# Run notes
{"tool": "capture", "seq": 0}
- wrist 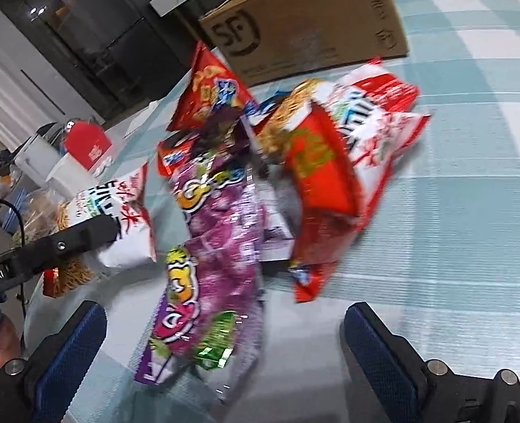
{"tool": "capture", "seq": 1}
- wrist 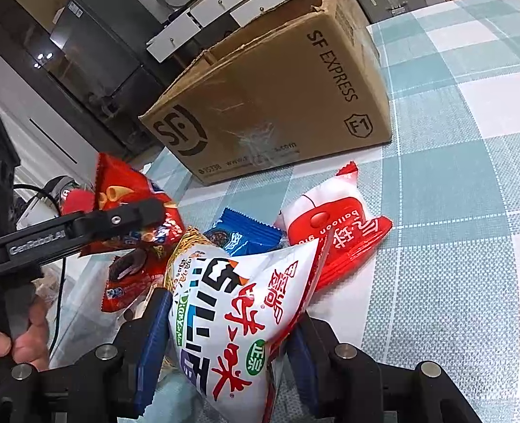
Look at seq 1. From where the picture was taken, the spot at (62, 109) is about 2748 millimeters away.
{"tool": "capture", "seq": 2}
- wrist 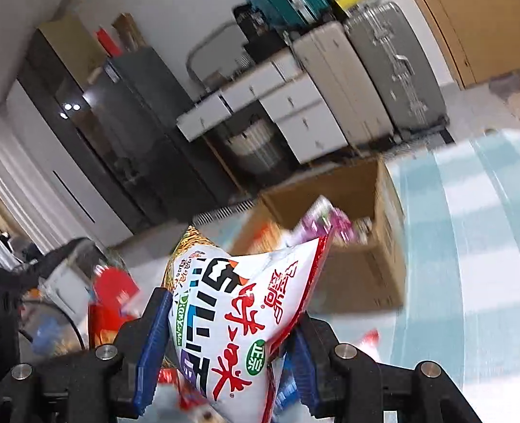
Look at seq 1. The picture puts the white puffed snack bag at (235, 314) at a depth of 94 millimeters.
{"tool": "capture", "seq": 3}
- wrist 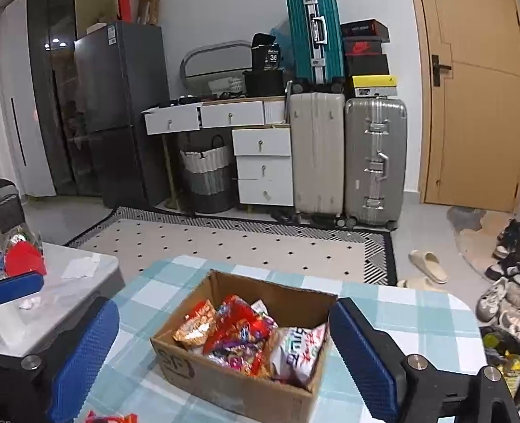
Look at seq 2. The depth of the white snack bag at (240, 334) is 92 millimeters.
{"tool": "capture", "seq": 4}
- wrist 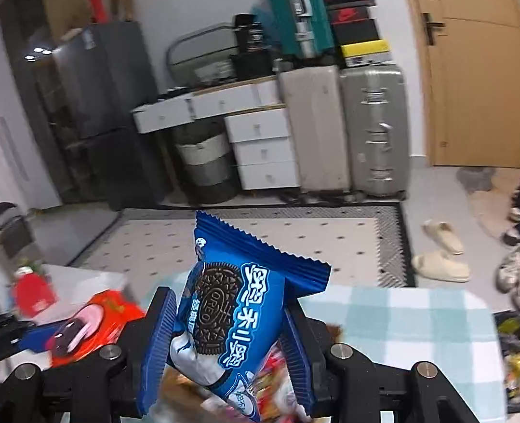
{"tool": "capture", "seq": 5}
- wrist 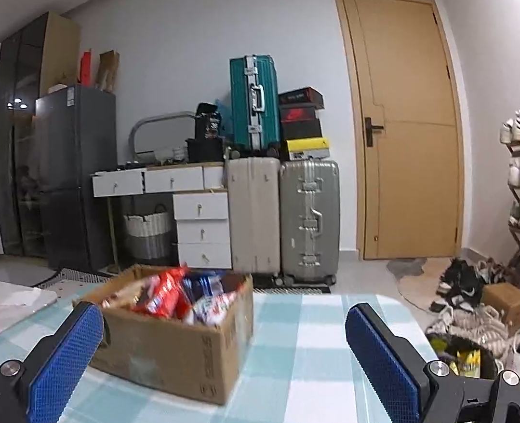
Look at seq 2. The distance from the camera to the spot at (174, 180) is 2647 millimeters.
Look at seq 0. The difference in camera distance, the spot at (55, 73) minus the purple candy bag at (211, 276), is 2458 millimeters.
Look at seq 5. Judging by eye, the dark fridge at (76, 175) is 2147 millimeters from the camera.
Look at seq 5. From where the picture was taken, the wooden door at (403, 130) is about 2261 millimeters away.
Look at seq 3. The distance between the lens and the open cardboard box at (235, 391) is 321 millimeters.
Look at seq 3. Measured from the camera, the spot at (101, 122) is 2299 millimeters away.
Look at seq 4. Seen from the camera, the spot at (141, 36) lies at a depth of 2205 millimeters.
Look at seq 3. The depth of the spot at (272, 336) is 379 millimeters.
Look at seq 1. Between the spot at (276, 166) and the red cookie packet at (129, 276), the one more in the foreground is the red cookie packet at (129, 276).
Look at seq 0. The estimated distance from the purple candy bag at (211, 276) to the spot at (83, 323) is 71 millimeters.
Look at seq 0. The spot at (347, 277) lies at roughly 156 millimeters from the camera.
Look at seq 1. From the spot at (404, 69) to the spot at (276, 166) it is 184 millimeters.
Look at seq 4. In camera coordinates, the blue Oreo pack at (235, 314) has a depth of 103 millimeters.
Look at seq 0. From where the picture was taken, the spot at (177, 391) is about 155 millimeters away.
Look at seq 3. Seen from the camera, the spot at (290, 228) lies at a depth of 1907 millimeters.
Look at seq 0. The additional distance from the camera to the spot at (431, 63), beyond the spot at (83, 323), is 158 millimeters.
